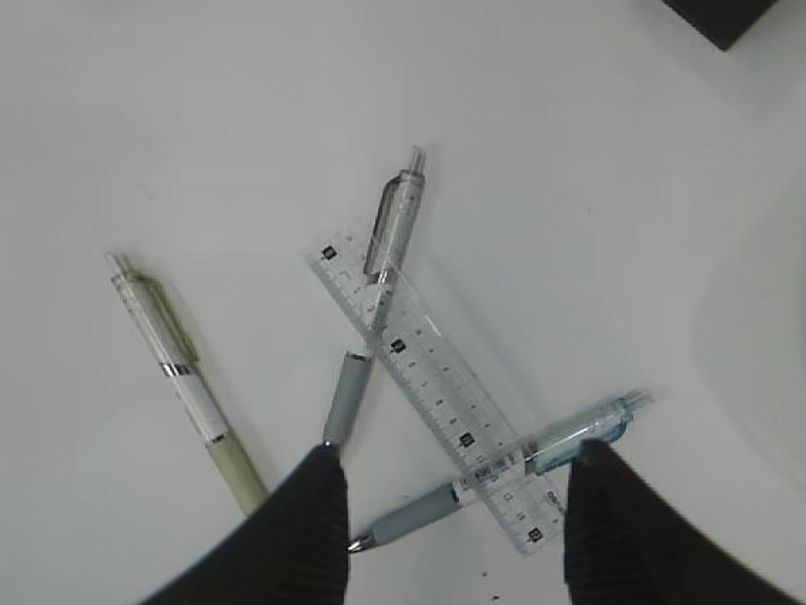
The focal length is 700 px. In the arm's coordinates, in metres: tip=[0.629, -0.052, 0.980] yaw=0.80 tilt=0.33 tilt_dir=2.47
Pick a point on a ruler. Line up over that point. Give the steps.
Ruler: pixel (428, 377)
Spot straight below the gripper: (458, 331)
Gap right in the picture ~ -0.013 m
Gap up in the picture ~ -0.020 m
Picture right, in the arm's axes = (cos(yaw), sin(yaw)) = (cos(0.80), sin(0.80)) = (0.697, 0.717)
Picture up, in the arm's axes = (-sin(yaw), cos(yaw)) = (-0.717, 0.697)
Move = gap right * picture right + gap up * picture up = -0.013 * (0.697, 0.717) + (-0.020) * (-0.717, 0.697) = (0.005, -0.023) m
Target = tip + move = (0.629, -0.052) + (0.005, -0.023) = (0.634, -0.075) m
Distance to move = sqrt(0.005**2 + (-0.023)**2) = 0.024 m
Lined up before the move (within 0.02 m)? 0.024 >= 0.02, so no
